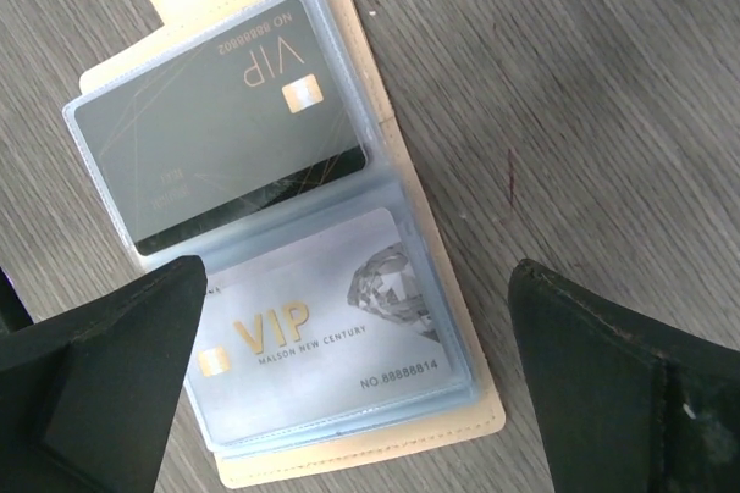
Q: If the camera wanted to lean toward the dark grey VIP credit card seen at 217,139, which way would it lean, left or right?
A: left
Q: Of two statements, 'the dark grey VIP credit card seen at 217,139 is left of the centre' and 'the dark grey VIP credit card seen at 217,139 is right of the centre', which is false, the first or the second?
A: the second
